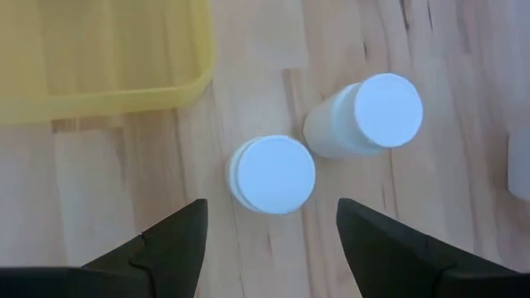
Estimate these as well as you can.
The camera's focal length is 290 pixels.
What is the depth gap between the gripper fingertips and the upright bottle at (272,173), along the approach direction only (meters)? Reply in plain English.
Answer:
Counting only the direction the gripper points, the upright bottle at (272,173) is ahead of the jaw tips by 0.022 m.
